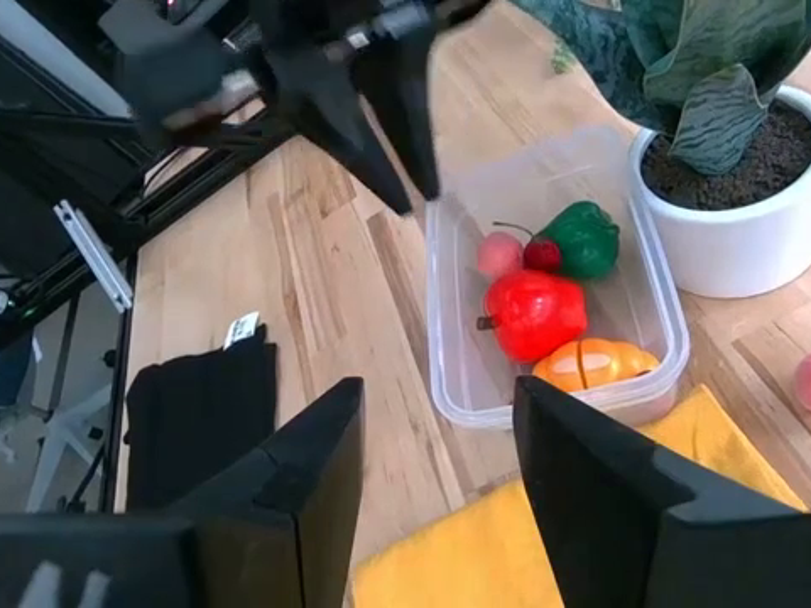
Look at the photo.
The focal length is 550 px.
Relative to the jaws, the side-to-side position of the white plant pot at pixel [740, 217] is 15.3 cm to the right.
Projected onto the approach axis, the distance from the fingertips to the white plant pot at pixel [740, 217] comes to 16.1 cm.
